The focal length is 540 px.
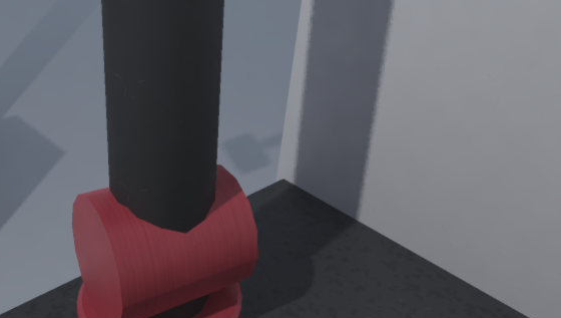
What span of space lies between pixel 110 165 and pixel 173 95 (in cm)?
8.5

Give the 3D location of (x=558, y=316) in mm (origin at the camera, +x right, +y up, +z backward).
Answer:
(272, -154, -553)

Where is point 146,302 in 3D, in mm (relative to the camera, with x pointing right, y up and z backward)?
(-99, -106, -403)

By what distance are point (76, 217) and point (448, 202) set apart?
379mm

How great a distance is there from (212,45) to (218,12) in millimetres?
23

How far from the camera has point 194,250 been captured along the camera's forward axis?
1.366 ft

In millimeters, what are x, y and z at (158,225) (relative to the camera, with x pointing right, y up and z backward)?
(-91, -49, -404)

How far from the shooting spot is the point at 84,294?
47.0 cm

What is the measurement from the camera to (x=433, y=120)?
57.8 centimetres

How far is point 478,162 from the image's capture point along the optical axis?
1.835 ft

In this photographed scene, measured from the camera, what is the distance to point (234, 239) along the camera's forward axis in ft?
1.434

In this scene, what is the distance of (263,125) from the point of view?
8.175 feet

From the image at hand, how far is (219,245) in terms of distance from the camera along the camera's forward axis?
429mm

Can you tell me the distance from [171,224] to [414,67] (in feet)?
1.028

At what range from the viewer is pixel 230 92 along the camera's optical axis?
109.78 inches

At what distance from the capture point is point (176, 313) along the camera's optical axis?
0.450 m
